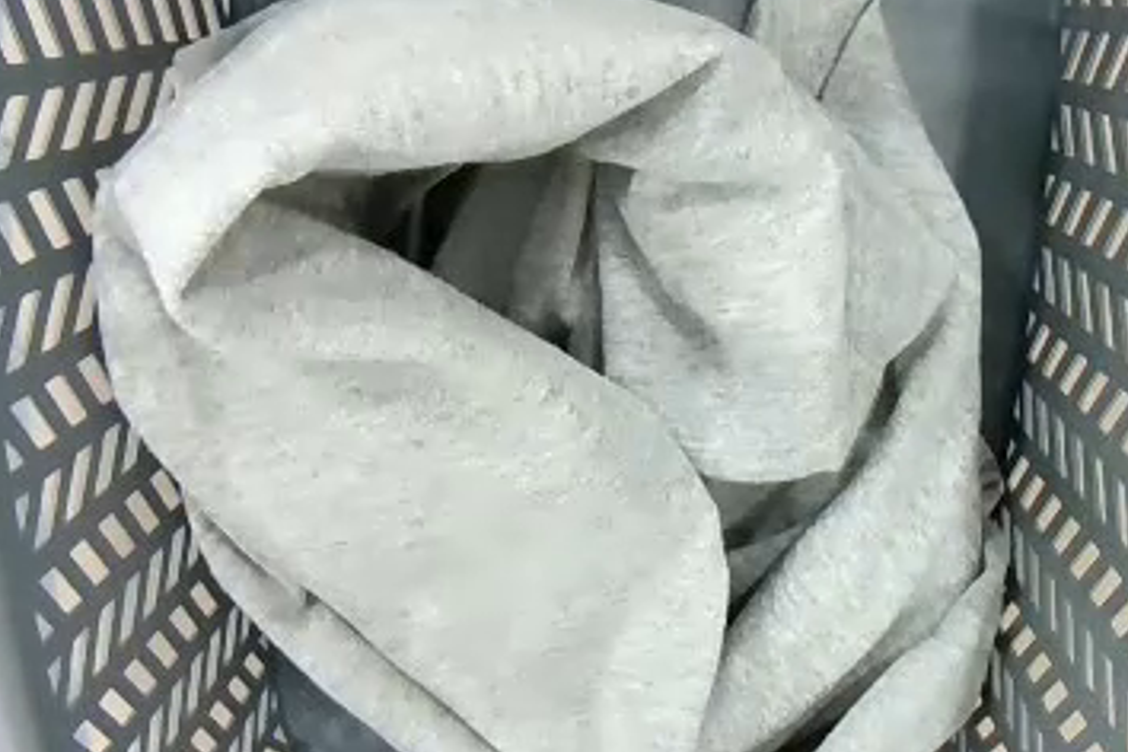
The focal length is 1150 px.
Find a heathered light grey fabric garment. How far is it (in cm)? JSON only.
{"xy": [600, 498], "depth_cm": 22.4}
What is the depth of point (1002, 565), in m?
0.280
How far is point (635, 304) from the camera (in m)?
0.223
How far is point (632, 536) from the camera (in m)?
0.234
